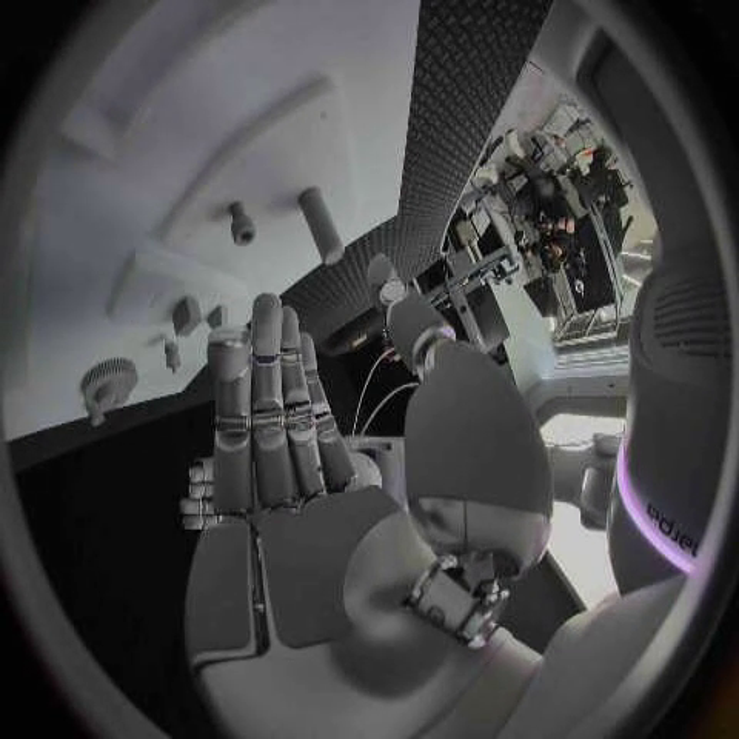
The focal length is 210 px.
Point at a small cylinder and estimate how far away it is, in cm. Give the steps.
Position in the image: (327, 239)
Edges: (306, 190), (336, 262)
Size in the image = sqrt((336 - 306)^2 + (262 - 190)^2) = 78 px
True size ≈ 4.9 cm
Distance = focal length * true size / size in the image = 210 * 4.9 / 78 = 13.2 cm
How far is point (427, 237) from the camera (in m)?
0.351
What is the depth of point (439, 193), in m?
0.223
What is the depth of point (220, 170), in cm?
7.1
